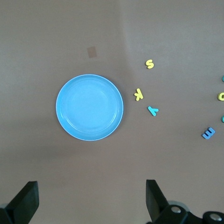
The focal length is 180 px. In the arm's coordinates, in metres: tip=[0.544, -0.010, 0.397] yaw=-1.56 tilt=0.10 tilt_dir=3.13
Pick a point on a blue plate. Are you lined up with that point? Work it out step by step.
Blue plate: at (90, 106)
Spot straight below the gripper: (101, 110)
Gap right in the image ≈ -0.035 m
Gap up in the image ≈ 0.011 m
Image right, in the arm's axes = (cos(yaw), sin(yaw)) = (cos(-1.56), sin(-1.56)) = (0.011, -1.000)
Image up, in the arm's axes = (-sin(yaw), cos(yaw)) = (1.000, 0.011)
Move = gap right · image right + gap up · image up = -0.035 · (0.011, -1.000) + 0.011 · (1.000, 0.011) = (0.011, 0.035) m
New position = tip + move = (0.544, -0.010) + (0.011, 0.035) = (0.555, 0.025) m
Length of the move = √(0.011² + 0.035²) = 0.037 m
Lined up (within 0.02 m)? 0.037 ≥ 0.02, so no
